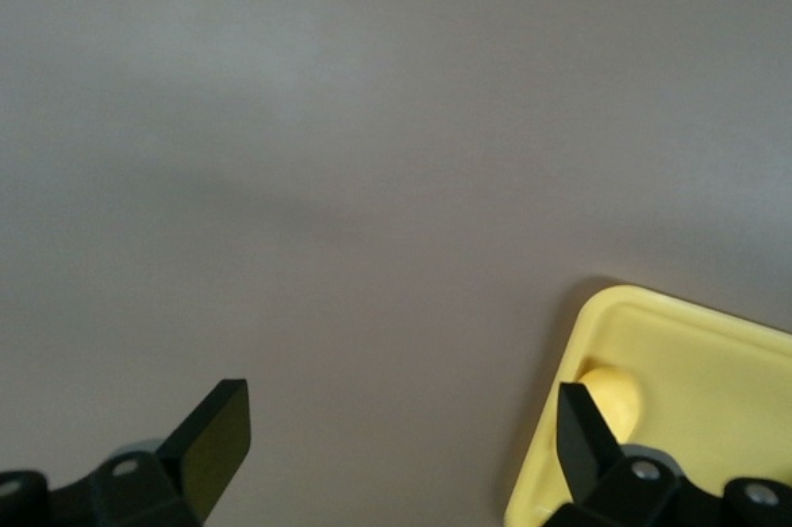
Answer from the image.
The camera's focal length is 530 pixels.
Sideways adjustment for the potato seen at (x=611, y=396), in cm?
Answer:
I'd say 15.9 cm right.
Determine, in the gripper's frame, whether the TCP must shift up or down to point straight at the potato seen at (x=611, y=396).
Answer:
It's down in the gripper's frame.
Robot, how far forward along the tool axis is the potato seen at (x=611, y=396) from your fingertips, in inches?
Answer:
Something like 10.7 in.
